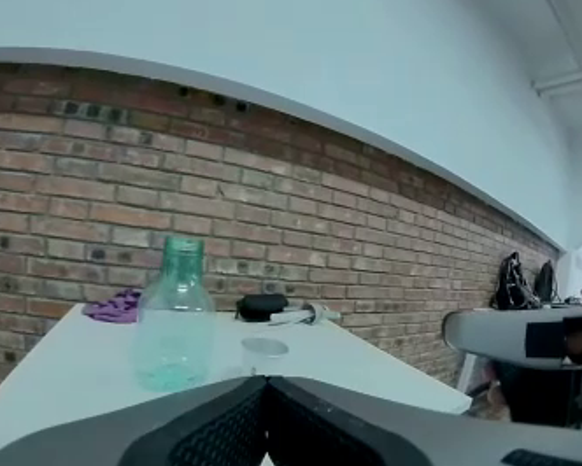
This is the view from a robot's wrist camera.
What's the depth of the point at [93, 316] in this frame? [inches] 20.7 inches.
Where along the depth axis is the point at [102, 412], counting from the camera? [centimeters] 24.4 centimeters.
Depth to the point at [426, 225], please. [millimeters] 1268 millimeters.
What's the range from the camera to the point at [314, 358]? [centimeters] 55.2 centimeters.
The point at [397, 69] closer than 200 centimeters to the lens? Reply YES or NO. YES.
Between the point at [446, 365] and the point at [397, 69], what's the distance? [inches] 64.3 inches.
